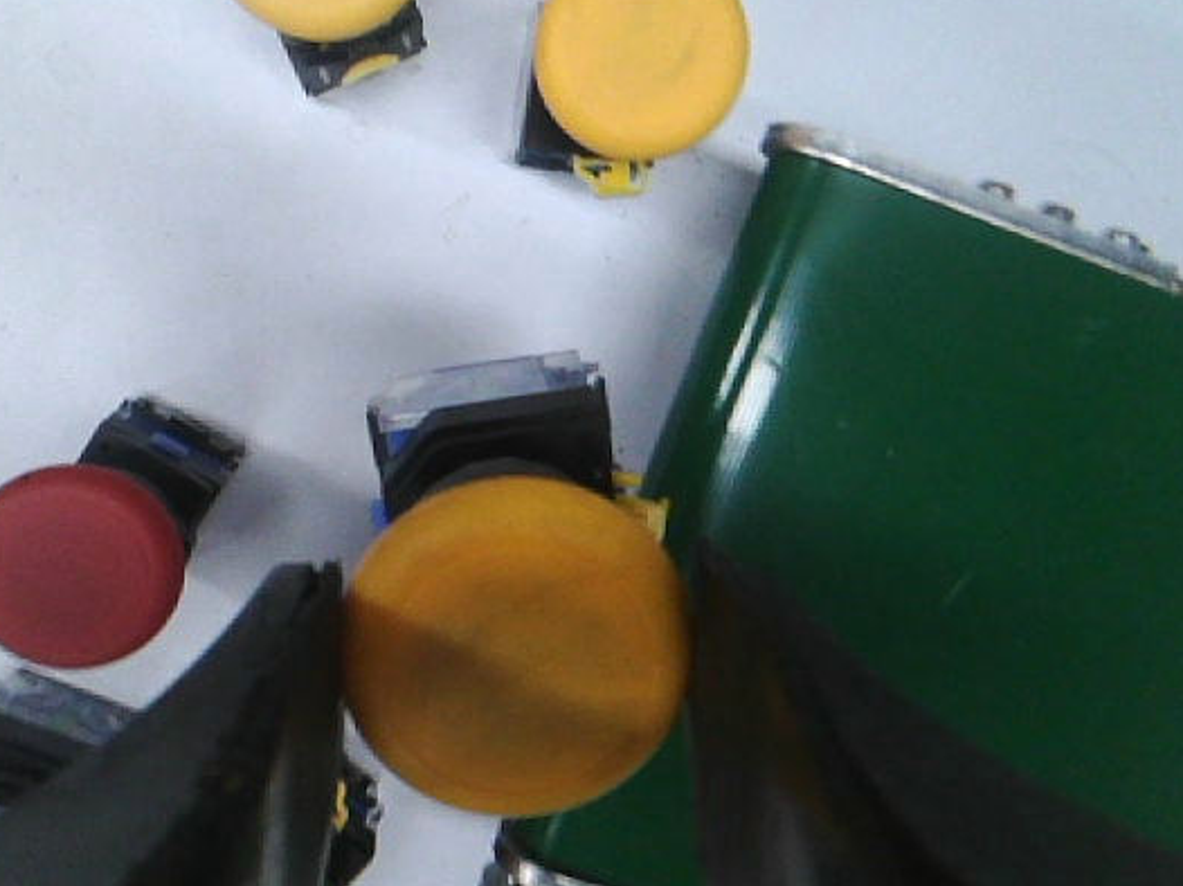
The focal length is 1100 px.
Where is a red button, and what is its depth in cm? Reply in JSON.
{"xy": [70, 558], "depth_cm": 19.6}
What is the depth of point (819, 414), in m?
0.213
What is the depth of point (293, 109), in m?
0.262
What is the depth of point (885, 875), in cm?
7.3
